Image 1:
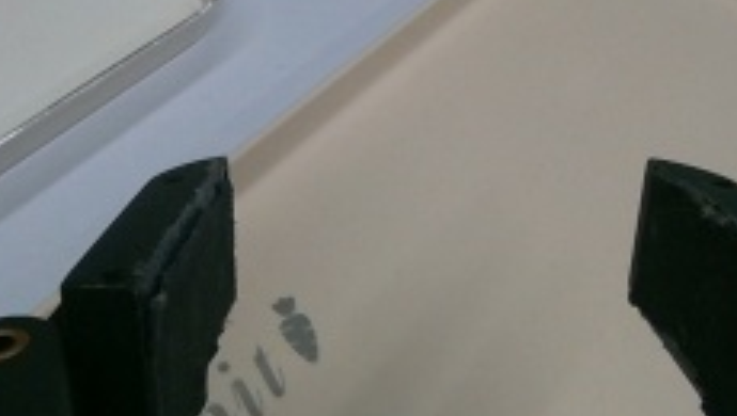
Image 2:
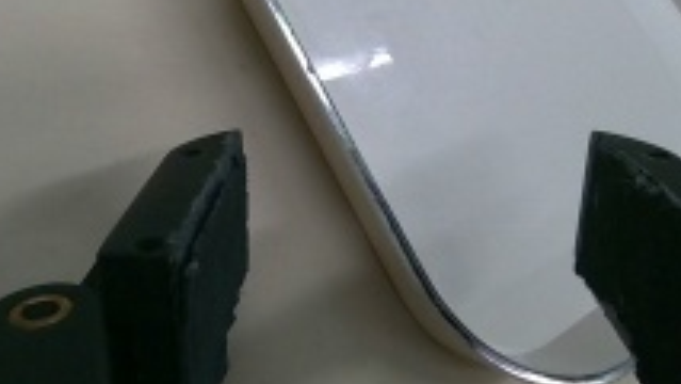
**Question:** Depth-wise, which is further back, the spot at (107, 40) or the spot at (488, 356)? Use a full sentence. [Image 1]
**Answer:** Between the spot at (107, 40) and the spot at (488, 356), the object deeper in the scene is the spot at (107, 40).

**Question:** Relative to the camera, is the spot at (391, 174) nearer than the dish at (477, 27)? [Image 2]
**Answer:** yes

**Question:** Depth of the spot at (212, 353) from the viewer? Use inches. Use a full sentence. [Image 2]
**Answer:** The distance from the camera to the spot at (212, 353) is 3.2 inches.

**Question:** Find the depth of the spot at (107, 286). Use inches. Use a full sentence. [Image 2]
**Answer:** From the look of it, the spot at (107, 286) is 2.7 inches from the camera.

